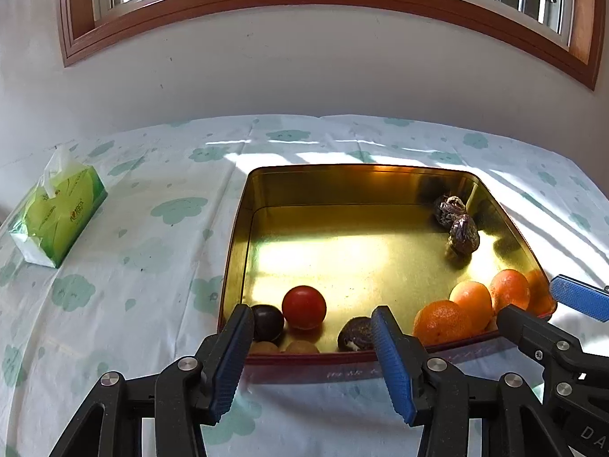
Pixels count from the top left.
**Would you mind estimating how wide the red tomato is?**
0.029 metres

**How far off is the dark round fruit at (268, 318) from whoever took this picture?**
0.172 metres

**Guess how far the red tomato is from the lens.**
0.174 metres

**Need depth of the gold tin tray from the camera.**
0.255 metres

